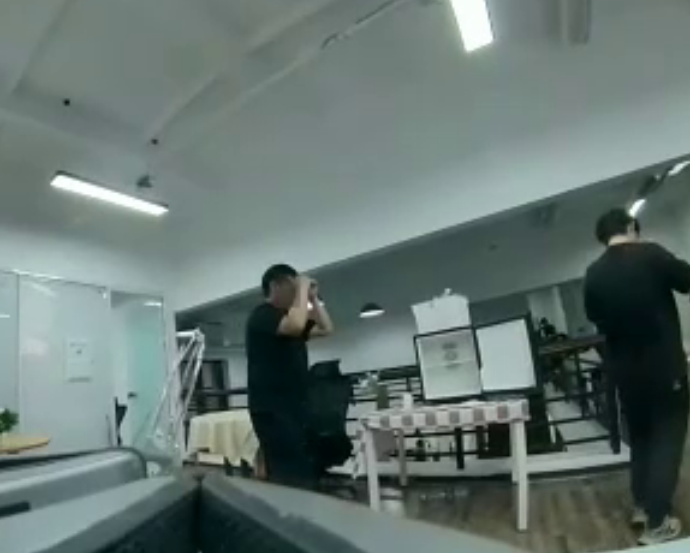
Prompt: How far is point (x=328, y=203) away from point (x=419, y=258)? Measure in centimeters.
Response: Approx. 304 centimetres.

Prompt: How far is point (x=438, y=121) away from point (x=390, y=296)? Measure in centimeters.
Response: Approx. 354 centimetres.

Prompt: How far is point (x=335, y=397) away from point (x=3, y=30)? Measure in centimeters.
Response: Approx. 389 centimetres.

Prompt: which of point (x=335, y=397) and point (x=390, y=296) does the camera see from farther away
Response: Point (x=390, y=296).

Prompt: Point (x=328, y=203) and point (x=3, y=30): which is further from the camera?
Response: Point (x=328, y=203).

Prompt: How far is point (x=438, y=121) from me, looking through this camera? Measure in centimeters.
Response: Approx. 353 centimetres.

